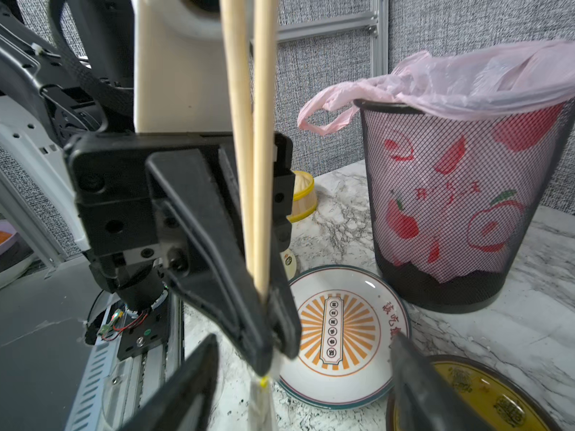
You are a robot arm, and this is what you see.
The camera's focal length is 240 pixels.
Q1. From the fingertips, how would one move along the gripper's axes to arrive at the yellow plate at (x=493, y=384)?
1. left 19.6 centimetres, down 17.8 centimetres, forward 9.0 centimetres
2. right 19.6 centimetres, up 17.8 centimetres, forward 9.0 centimetres
3. right 19.6 centimetres, down 17.8 centimetres, forward 9.0 centimetres
4. left 19.6 centimetres, up 17.8 centimetres, forward 9.0 centimetres
A1. 3.

Q2. How far from the tips of my gripper is the white plate at (x=336, y=293)?
1. 31.6 centimetres
2. 15.6 centimetres
3. 22.2 centimetres
4. 44.9 centimetres
A2. 1.

